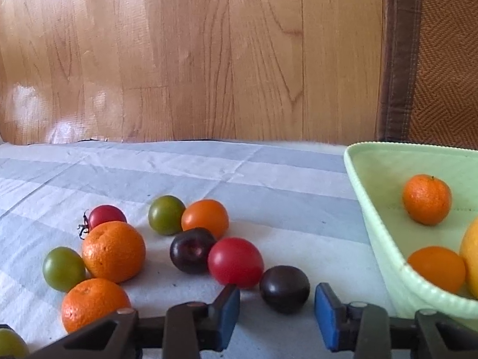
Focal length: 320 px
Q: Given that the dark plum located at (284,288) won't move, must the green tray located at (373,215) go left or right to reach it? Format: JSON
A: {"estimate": "left"}
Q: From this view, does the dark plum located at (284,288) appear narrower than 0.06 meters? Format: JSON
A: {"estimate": true}
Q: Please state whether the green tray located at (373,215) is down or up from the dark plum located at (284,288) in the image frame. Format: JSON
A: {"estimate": "up"}
